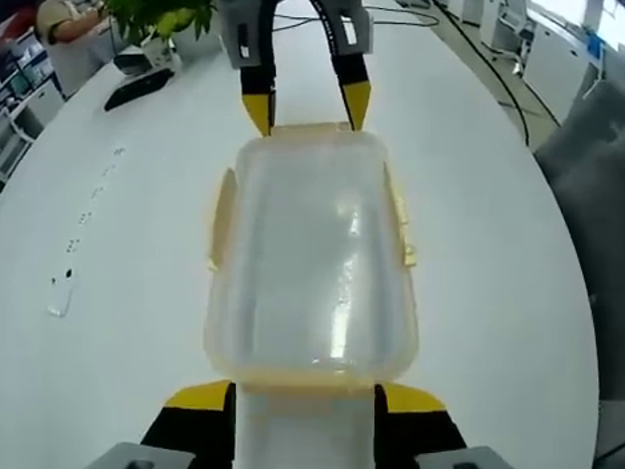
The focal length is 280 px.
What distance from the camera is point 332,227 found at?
0.202m

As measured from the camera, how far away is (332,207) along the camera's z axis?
208 mm

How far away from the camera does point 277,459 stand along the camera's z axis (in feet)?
0.485

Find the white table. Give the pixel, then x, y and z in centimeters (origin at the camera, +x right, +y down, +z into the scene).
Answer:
(83,191), at (-34.5, -7.3, 31.9)

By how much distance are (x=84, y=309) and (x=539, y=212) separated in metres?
0.504

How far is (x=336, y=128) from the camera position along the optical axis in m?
0.214

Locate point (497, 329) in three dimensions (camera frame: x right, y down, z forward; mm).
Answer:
(151, 74, 183)

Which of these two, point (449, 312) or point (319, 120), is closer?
point (449, 312)

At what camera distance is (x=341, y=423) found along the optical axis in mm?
160

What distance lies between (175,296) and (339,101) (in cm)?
30.8

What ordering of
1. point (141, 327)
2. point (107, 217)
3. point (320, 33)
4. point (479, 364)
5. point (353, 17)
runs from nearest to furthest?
point (353, 17) < point (479, 364) < point (141, 327) < point (107, 217) < point (320, 33)

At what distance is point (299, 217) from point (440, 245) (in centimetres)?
12.4

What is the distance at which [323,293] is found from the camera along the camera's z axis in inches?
7.15

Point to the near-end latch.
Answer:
(307,385)

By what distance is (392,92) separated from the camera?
361 millimetres

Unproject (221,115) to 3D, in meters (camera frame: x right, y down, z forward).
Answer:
(-0.126, -0.171, 0.361)

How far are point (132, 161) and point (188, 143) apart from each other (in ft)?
0.305

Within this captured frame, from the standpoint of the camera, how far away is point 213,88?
41.6 centimetres

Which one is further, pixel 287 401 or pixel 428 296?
pixel 428 296
